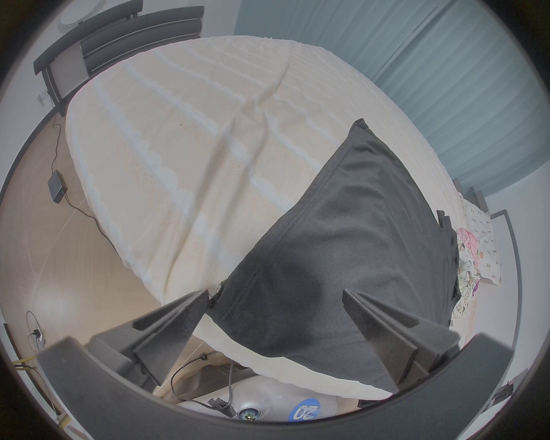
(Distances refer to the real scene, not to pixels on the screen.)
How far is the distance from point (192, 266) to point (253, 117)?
0.175 metres

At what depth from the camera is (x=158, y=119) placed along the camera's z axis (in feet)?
0.434

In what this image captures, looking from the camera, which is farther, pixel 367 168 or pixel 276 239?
pixel 367 168

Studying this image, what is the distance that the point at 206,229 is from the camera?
0.116 m

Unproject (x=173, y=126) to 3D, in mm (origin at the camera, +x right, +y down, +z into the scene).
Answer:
(-117, -109, 136)

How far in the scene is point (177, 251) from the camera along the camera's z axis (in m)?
0.105

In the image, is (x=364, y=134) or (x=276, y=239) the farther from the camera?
(x=364, y=134)

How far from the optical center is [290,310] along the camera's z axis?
0.113m

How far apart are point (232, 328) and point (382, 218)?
0.230m

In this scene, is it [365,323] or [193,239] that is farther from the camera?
[193,239]

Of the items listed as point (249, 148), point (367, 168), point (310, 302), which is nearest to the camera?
point (310, 302)

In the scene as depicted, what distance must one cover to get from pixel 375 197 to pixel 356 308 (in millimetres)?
184

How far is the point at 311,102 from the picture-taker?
0.236 m

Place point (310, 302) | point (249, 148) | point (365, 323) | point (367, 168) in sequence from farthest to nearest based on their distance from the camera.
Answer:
point (367, 168) > point (249, 148) > point (310, 302) > point (365, 323)

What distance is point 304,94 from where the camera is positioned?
0.241m

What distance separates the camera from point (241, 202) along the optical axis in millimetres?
133

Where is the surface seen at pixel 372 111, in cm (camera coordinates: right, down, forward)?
(31.9, -35.1, 35.8)

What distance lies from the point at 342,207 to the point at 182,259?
0.567ft

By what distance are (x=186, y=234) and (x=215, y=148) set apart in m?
0.083

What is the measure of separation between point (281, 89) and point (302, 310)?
0.337 meters

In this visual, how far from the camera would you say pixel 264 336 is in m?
0.102

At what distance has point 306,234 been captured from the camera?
14.2cm

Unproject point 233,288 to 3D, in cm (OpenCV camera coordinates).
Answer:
(-3.1, 5.3, 10.6)
